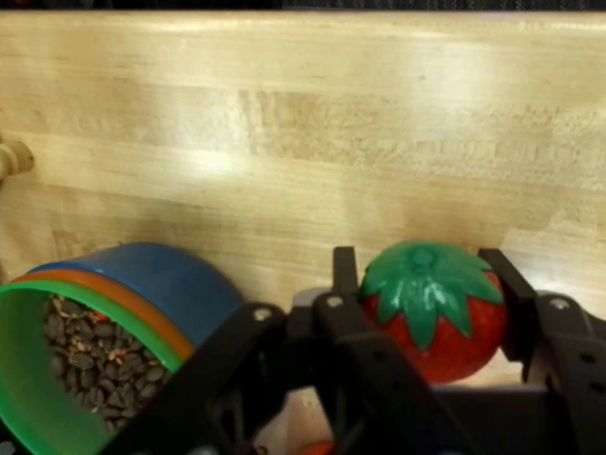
Operator: For this image, is the camera closer to the strawberry near (433, 315) or not, when compared with the desk near (322, 126)?
Robot: Yes.
Operator: Estimate the distance that separates the spot at pixel (299, 388) and the desk near (322, 126). Measure in inches. A rough figure will do.
Robot: 4
Operator: Is it the case that the spot at pixel (261, 135) is closer to the camera than the spot at pixel (571, 344)?
Robot: No.
